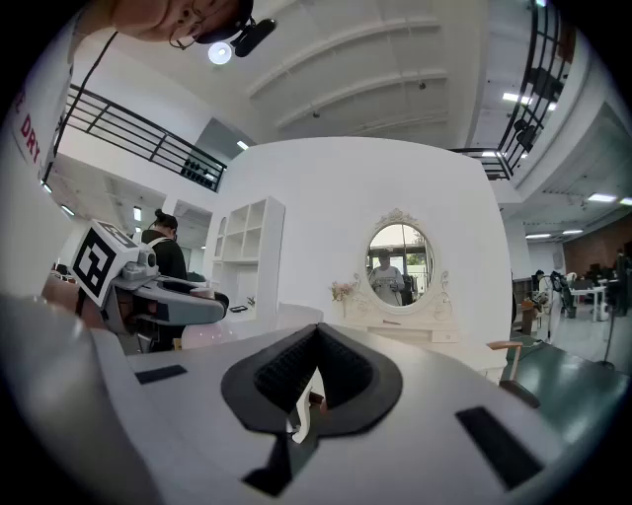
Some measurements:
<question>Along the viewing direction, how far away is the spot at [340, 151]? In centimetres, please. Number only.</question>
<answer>140.6</answer>
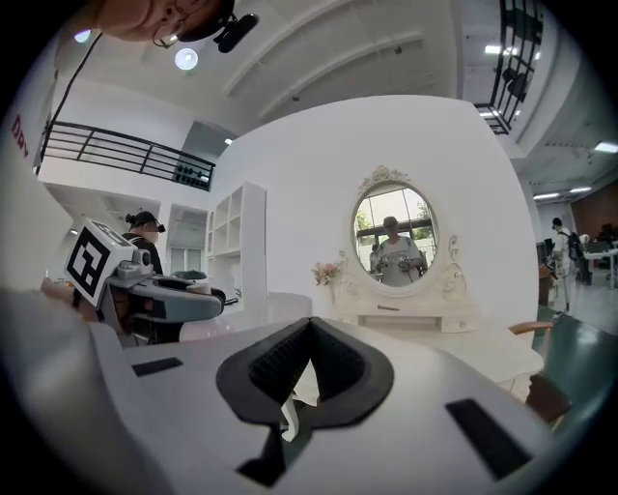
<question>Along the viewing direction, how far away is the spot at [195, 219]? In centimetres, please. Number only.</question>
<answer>315.3</answer>
